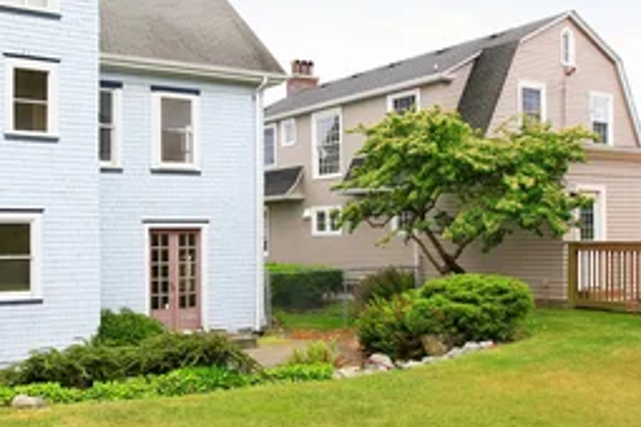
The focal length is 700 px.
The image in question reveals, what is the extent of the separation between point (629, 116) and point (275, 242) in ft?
37.4

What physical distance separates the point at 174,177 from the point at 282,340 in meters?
4.30

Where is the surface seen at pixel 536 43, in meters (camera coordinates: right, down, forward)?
(5.55, -4.53, 20.86)

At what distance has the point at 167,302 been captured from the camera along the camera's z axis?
48.3 ft

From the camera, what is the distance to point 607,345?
39.3 ft

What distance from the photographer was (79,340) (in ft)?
39.9

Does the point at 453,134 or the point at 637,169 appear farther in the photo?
the point at 637,169

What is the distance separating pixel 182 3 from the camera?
54.7 feet

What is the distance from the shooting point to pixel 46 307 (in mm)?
11862

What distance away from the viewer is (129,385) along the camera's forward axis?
29.0ft

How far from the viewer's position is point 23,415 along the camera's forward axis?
7.17m

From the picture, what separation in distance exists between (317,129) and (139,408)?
17.7 metres

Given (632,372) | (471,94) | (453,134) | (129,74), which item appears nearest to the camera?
(632,372)

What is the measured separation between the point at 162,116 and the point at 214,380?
715 cm

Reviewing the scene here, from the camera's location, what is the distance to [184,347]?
33.2ft

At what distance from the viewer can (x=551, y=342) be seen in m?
12.3

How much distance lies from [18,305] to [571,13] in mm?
16979

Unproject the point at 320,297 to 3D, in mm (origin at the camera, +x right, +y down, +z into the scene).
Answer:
(-143, 2617, 21932)

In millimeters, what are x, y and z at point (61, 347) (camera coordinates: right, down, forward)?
(-4651, 2433, 11901)

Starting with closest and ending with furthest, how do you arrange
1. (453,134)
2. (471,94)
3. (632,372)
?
(632,372)
(453,134)
(471,94)

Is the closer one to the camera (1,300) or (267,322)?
(1,300)

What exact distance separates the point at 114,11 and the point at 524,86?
1122cm

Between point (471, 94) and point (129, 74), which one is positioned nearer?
point (129, 74)
